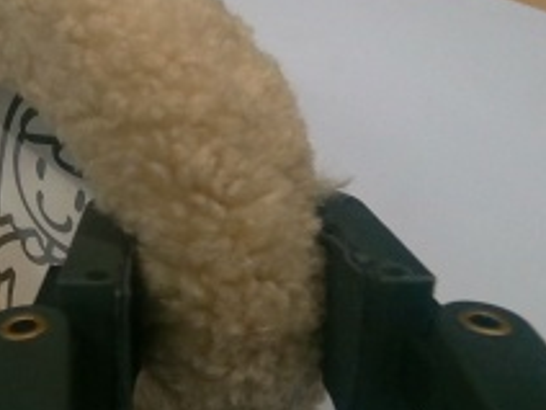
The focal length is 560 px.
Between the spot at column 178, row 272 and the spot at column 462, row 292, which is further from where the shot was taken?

the spot at column 462, row 292

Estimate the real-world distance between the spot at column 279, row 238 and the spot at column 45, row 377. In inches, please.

1.5 in

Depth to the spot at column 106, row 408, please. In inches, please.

2.9 in

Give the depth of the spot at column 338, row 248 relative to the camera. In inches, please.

3.3 in

